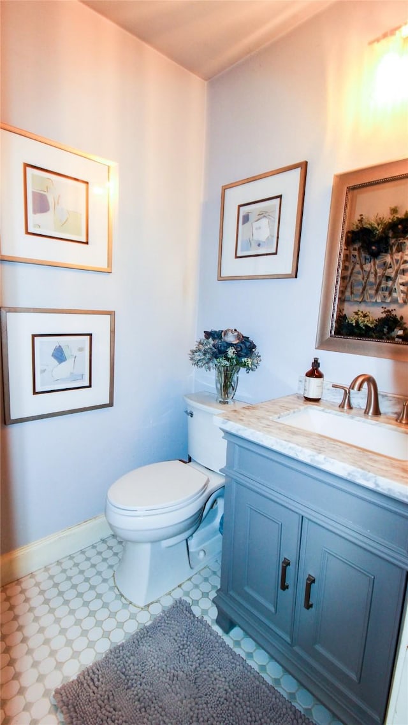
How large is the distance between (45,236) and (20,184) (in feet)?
0.64

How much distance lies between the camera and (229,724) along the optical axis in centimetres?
102

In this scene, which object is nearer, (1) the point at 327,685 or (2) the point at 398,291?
(1) the point at 327,685

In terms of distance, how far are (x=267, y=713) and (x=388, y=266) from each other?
1.50 meters

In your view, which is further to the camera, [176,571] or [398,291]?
[176,571]

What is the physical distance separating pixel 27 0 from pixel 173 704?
96.1 inches

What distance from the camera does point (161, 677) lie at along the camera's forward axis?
1.14 metres

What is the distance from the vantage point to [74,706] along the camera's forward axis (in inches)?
41.2

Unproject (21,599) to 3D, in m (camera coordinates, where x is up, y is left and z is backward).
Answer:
(-0.98, 0.75, -1.43)

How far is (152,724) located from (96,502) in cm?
91

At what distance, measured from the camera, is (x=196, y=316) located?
2.01 metres

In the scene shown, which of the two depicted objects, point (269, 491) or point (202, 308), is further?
point (202, 308)

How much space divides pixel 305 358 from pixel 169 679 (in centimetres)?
125

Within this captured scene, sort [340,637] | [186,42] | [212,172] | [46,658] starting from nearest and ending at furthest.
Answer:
[340,637]
[46,658]
[186,42]
[212,172]

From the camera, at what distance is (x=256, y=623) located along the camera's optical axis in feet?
3.87

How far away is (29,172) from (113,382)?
944 mm

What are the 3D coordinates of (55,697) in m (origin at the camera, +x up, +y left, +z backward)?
(-1.04, 0.46, -1.07)

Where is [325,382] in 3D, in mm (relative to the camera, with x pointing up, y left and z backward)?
(-81, -499, -1416)

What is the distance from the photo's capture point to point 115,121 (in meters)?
1.53

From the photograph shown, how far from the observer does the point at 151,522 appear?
1336 mm

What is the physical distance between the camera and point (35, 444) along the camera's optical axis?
4.96 feet

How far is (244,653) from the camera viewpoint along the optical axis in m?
1.24

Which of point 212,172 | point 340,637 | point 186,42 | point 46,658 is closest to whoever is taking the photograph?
point 340,637
